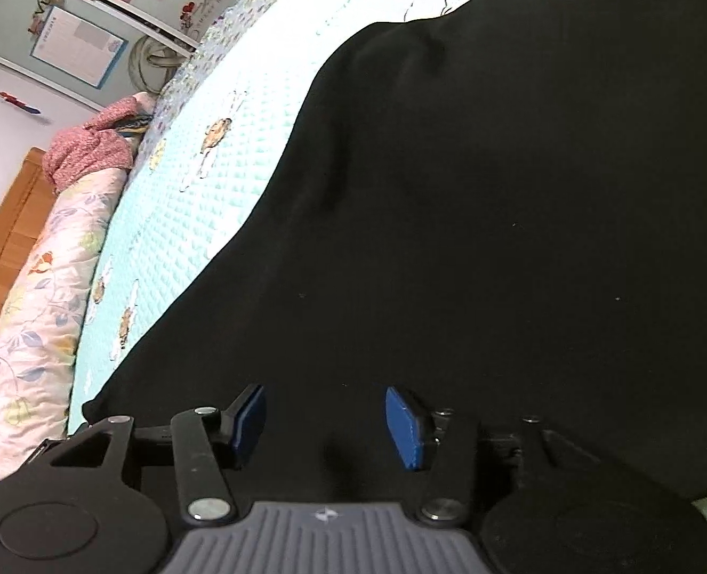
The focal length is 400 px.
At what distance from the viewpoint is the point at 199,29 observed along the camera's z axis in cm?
196.6

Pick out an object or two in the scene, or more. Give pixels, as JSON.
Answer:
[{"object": "black garment", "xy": [514, 192]}]

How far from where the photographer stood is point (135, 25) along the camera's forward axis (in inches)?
71.37

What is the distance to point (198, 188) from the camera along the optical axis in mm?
471

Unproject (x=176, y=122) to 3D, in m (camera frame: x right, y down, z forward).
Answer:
(-0.418, -0.400, 0.828)

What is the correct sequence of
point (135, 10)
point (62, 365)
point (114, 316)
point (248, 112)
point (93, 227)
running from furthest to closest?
point (135, 10), point (93, 227), point (62, 365), point (114, 316), point (248, 112)

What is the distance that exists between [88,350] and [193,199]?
1.701ft

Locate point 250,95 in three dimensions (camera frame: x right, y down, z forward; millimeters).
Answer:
(-132, -254, 469)

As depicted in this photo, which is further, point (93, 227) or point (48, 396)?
point (93, 227)

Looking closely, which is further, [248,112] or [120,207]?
[120,207]

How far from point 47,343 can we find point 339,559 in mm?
1095

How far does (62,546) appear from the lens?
0.127ft

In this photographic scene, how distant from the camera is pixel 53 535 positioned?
39mm

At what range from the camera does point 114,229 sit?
95.5cm

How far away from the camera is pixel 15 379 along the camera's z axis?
0.696 metres

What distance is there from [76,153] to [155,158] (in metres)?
0.731

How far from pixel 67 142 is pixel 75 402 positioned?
1171 mm

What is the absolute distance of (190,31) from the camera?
6.423ft
